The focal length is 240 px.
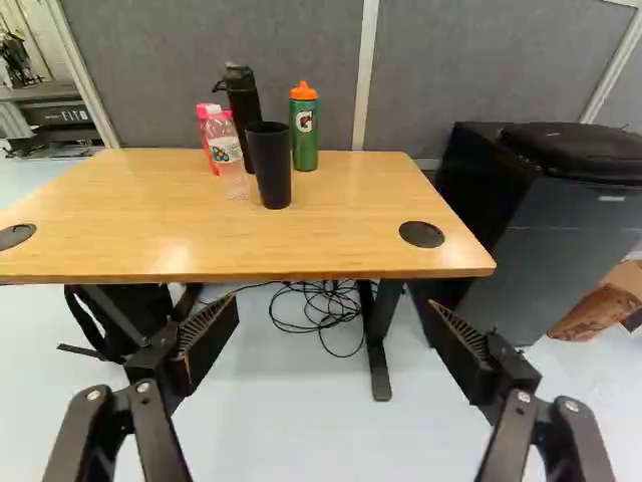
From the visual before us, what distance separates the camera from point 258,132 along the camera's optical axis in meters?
0.501

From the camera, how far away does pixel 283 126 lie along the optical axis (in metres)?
0.495

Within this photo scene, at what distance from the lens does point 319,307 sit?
3.766 ft

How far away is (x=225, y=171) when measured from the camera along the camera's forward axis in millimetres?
532

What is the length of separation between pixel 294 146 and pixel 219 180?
0.229 meters

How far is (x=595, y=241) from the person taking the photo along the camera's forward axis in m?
0.654

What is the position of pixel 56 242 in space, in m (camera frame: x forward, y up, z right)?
(0.444, 0.017, -0.525)

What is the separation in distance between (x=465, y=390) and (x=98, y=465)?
0.164 metres

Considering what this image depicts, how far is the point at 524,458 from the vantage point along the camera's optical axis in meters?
0.080

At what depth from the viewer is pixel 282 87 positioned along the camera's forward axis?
2.497 ft

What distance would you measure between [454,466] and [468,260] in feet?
2.373

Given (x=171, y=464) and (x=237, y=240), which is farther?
(x=237, y=240)

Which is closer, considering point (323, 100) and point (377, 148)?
point (323, 100)

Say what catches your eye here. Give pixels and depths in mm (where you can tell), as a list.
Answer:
- taller black flask (242, 104): 578 mm
- black tumbler (270, 166): 485 mm
- clear bottle (230, 160)
- wooden table (350, 226): 516 mm
- green bottle (306, 139): 660 mm

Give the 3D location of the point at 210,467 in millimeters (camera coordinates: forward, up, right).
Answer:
(698, -642, -358)

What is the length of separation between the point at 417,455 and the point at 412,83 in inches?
46.72

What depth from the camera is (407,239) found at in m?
0.487
